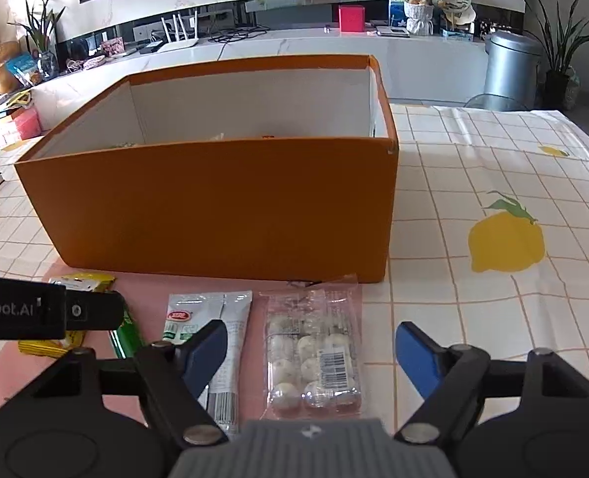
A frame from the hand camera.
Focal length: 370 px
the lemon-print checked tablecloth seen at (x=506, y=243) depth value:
10.8 inches
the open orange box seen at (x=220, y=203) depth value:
8.7 inches
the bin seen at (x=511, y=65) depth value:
48.4 inches
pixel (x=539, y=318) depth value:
8.4 inches
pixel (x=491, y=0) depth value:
55.2 inches
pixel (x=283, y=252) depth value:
9.6 inches
